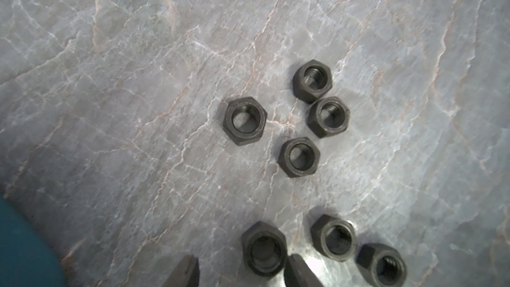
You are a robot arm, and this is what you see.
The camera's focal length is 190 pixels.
Along the approach direction, how far must the gripper still advance to reach the nut at pixel (x=245, y=119) (inches)?
2.2
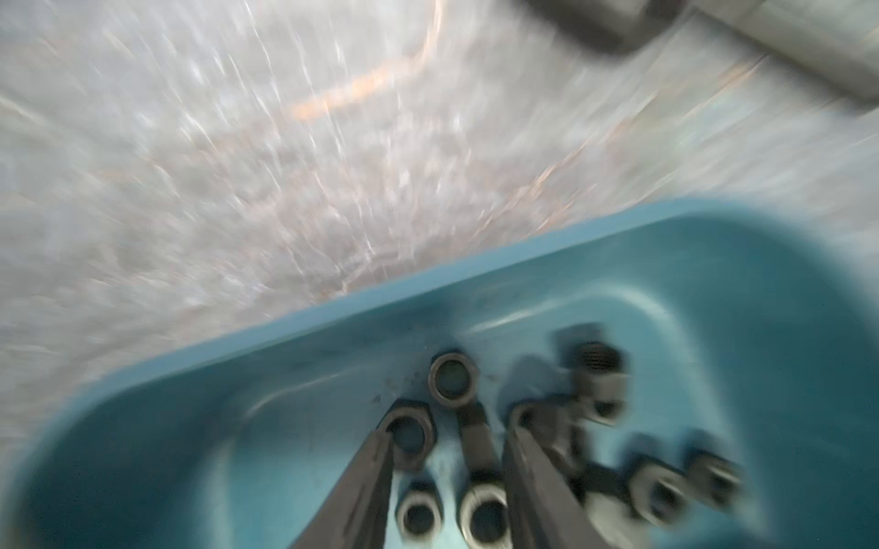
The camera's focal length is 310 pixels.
Along the approach direction, how far must the gripper still advance to reach the black nut at pixel (x=712, y=475) (inches)?
0.5
